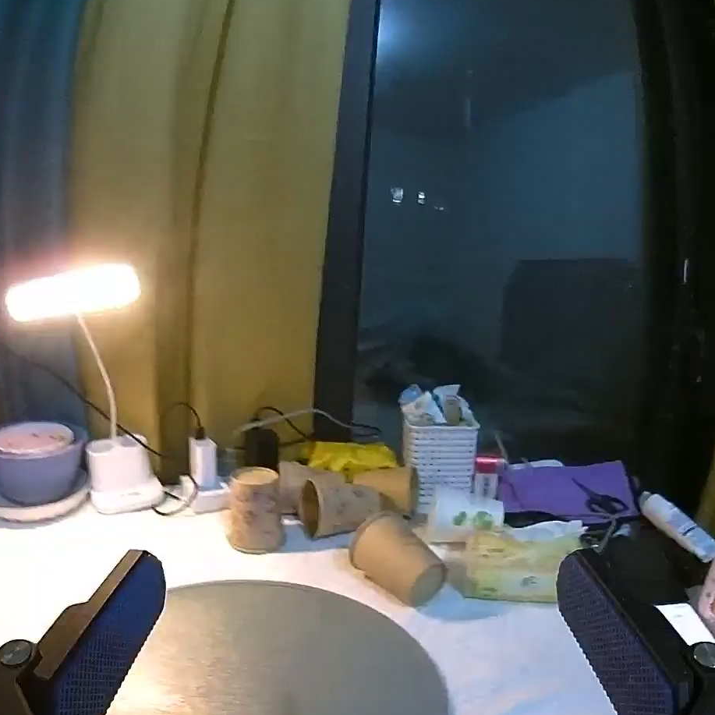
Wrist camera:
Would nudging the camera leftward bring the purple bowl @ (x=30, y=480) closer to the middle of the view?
Yes.
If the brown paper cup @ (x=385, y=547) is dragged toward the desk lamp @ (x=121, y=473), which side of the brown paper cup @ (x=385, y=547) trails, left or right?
Right.
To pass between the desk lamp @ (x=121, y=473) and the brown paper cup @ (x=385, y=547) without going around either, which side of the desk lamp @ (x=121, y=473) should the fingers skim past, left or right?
Right.
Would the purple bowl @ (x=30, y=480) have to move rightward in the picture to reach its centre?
Yes.
